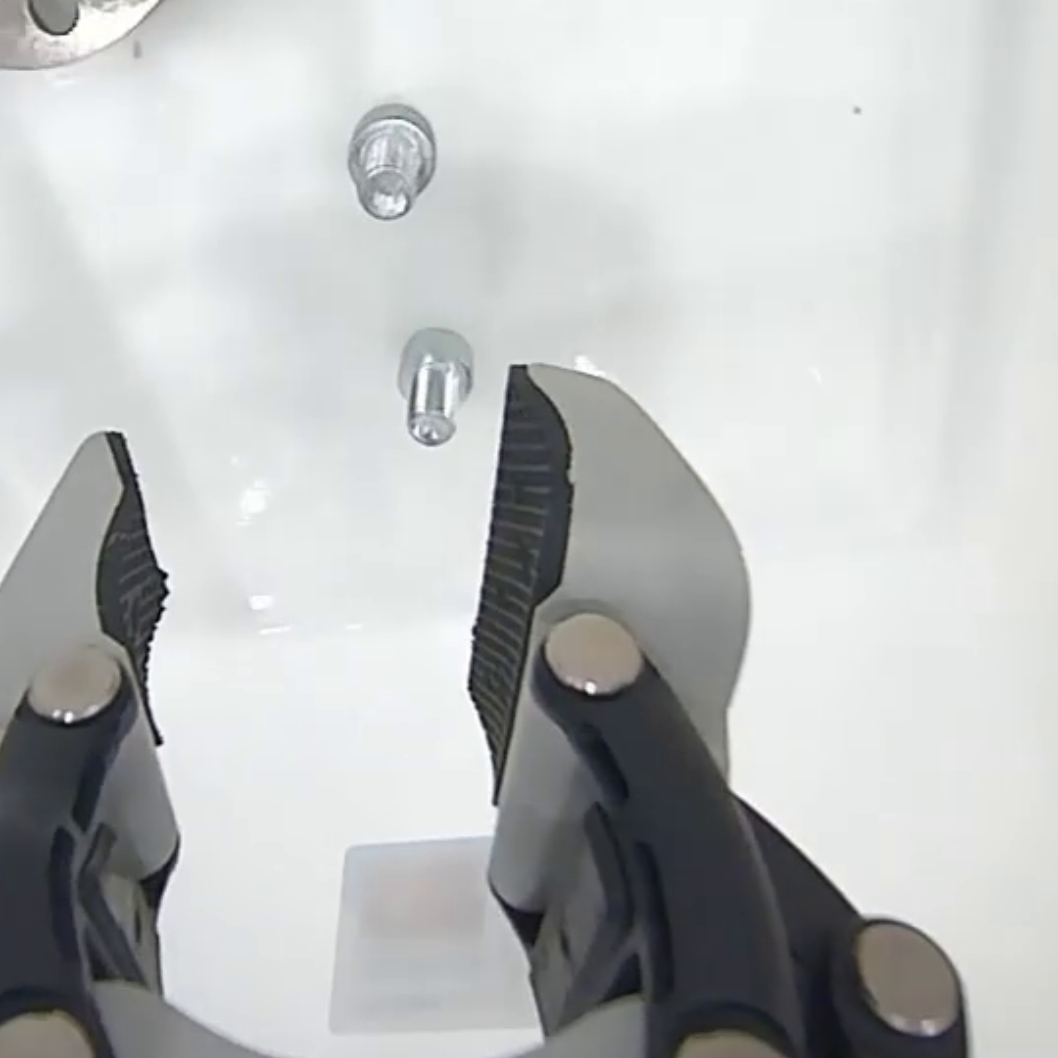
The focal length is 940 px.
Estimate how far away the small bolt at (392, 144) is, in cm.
13.2
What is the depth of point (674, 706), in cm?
8.4
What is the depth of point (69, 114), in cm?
13.8
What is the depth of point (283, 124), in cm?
13.8
